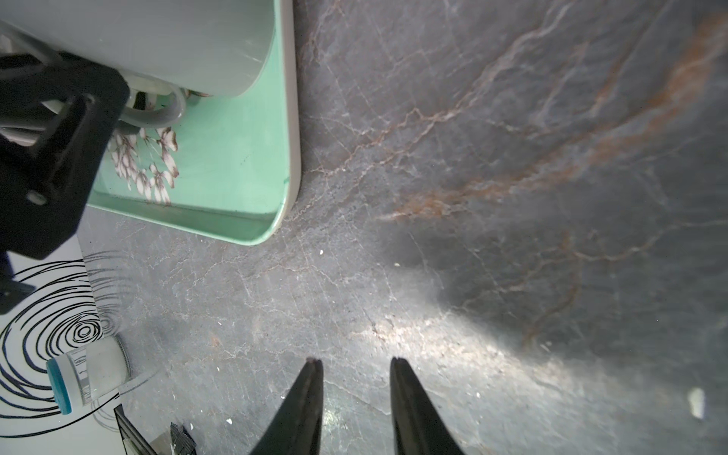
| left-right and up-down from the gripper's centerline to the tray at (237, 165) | left: 8.1 centimetres and up: 4.6 centimetres |
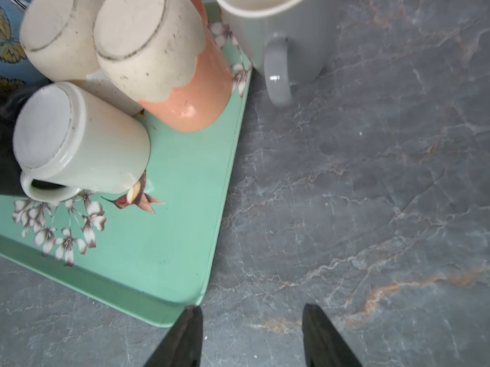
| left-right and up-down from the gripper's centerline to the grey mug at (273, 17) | right: 1.0 centimetres and up: 10.5 centimetres |
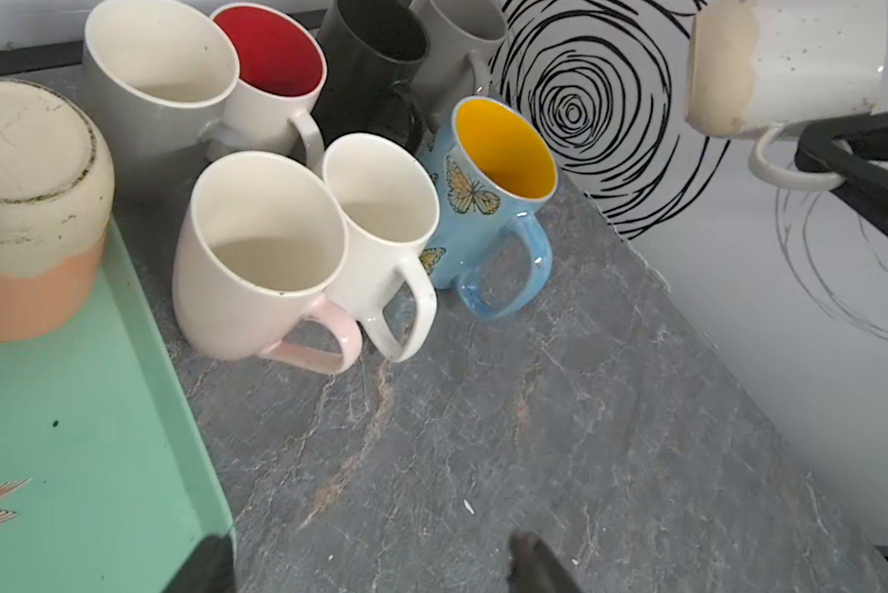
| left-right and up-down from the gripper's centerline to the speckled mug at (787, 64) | right: 22.8 centimetres and up: 1.3 centimetres |
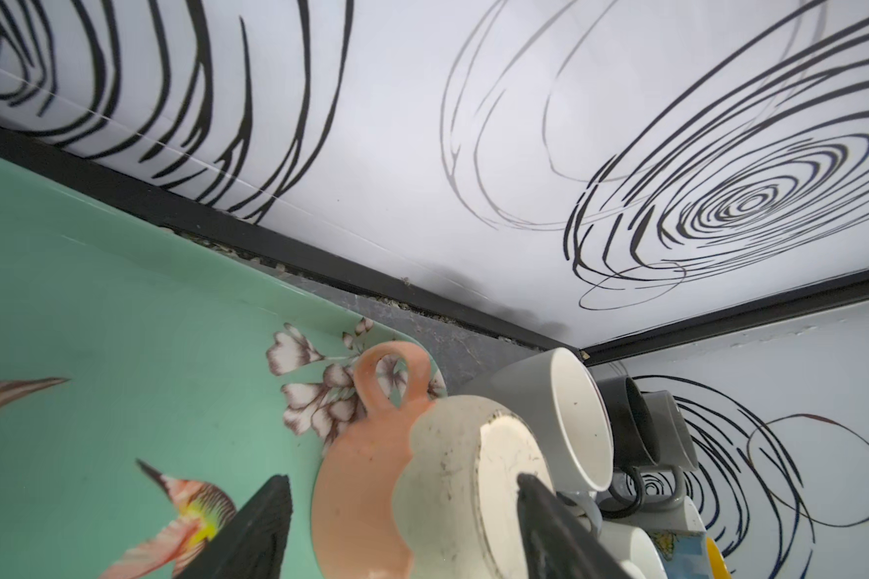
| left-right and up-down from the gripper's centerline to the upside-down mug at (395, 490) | left: 0.4 centimetres and down: 3.4 centimetres |
